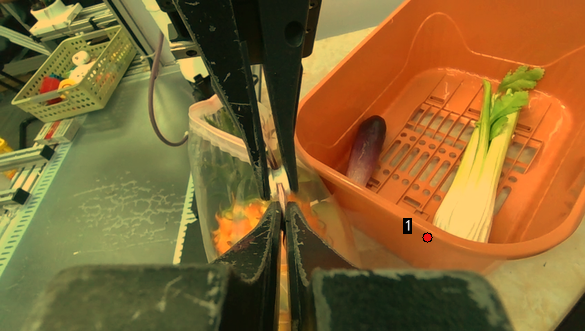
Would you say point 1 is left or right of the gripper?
Right.
